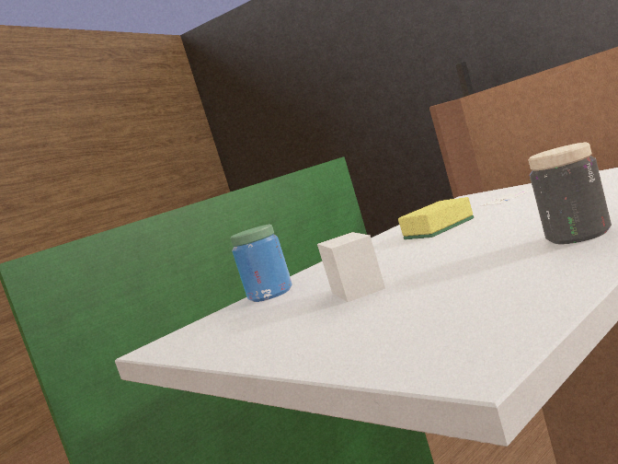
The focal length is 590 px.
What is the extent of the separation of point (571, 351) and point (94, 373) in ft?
2.94

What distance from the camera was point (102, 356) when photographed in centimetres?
109.9

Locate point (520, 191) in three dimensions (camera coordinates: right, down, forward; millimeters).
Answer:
(413, -78, 1137)

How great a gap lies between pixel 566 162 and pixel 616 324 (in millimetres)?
821

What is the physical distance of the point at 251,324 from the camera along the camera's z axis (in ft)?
2.45

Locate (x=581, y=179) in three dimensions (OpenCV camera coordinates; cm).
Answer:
(30.1, -5.7, 63.9)

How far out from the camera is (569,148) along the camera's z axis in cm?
65.2

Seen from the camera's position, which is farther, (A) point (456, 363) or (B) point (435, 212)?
(B) point (435, 212)

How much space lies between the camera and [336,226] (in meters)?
1.52

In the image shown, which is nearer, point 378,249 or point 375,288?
point 375,288

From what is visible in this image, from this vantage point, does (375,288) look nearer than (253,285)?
Yes

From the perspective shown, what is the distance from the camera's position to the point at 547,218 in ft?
2.20

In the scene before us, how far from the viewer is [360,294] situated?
711 millimetres

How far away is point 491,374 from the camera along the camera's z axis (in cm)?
40.0

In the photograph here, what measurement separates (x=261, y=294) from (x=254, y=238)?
8.1 centimetres

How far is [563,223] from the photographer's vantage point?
2.148 feet

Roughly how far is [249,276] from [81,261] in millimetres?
406
